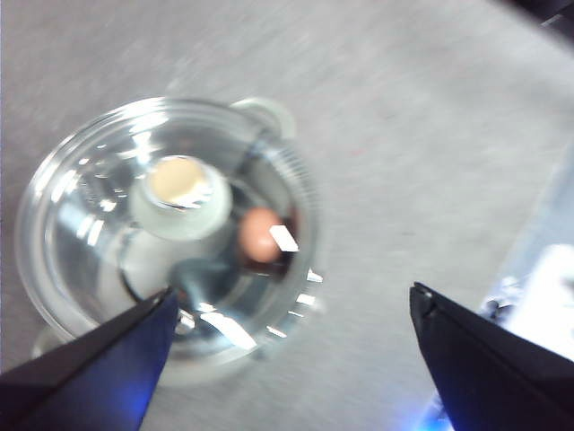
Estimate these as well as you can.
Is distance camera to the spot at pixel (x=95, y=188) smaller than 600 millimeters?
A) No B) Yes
B) Yes

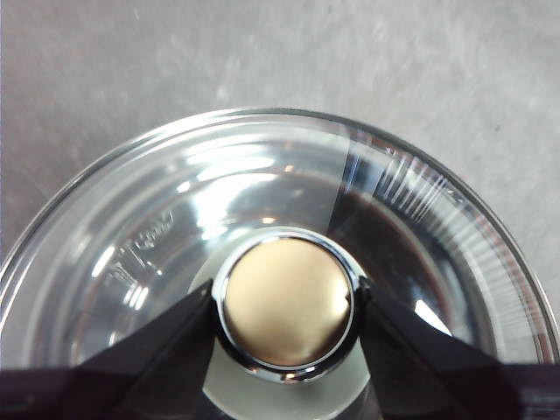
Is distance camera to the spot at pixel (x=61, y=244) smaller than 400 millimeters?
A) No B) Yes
B) Yes

